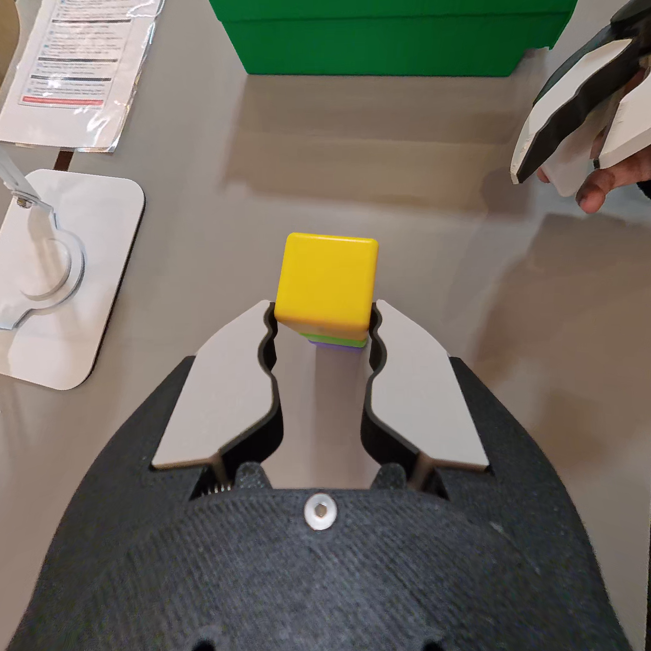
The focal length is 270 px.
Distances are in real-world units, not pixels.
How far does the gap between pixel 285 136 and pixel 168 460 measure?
0.312 m

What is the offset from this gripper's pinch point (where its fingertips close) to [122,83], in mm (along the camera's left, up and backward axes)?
(236, 273, -175)

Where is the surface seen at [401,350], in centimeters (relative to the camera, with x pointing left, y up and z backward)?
(-2.6, -0.9, -9.5)

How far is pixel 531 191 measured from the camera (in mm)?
236

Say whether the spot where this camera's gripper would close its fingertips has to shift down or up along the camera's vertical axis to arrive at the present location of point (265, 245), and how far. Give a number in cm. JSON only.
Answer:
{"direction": "up", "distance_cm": 6.8}

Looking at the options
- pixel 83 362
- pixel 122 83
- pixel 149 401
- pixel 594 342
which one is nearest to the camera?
pixel 149 401

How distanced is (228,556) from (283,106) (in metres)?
0.360

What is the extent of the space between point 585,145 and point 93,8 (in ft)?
1.860

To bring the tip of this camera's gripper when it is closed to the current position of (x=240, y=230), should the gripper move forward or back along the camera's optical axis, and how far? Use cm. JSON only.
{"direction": "forward", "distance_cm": 12.6}

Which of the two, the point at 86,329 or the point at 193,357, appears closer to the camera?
the point at 193,357

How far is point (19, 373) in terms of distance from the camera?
0.902ft

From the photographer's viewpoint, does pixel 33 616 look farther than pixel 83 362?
No

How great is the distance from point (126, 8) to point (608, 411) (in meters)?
0.657

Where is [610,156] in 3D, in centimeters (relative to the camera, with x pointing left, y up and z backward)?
(-11.4, 6.8, -10.9)

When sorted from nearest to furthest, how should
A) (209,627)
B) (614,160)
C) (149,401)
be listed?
(209,627)
(149,401)
(614,160)

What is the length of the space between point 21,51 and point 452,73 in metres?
0.534

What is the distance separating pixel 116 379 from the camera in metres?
0.264

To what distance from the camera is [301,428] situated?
0.232 meters

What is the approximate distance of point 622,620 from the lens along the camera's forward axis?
18.2 cm

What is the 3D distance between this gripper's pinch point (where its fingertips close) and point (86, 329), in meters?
0.269

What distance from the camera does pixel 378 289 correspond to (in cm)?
24.2

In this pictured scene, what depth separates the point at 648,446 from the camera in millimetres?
195

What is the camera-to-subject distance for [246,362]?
90 mm

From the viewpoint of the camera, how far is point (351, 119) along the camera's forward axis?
27.2 centimetres

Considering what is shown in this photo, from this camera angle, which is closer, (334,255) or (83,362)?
(334,255)

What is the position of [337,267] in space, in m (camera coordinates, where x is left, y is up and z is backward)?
(-0.005, 0.025, -0.118)

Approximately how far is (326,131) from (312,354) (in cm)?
22.2
